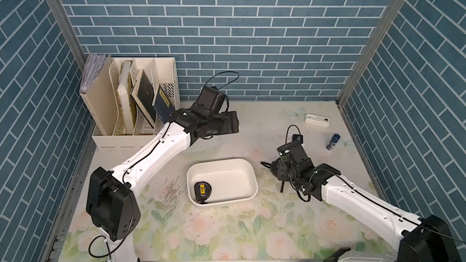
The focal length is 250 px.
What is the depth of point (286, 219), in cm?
87.5
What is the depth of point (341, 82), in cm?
119.6
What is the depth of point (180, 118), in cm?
59.0
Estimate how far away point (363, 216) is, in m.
0.507
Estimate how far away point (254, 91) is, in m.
1.229
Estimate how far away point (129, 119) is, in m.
1.005
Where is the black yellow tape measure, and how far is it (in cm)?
(202, 189), 90.5 cm
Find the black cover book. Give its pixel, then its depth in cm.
(143, 94), 101.0 cm
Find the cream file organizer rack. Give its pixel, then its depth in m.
(128, 102), 0.934 m
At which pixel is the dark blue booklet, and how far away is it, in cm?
(163, 106), 106.9 cm
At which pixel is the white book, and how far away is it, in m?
(125, 91), 0.899 m
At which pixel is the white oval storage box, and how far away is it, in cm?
(231, 180), 96.2 cm
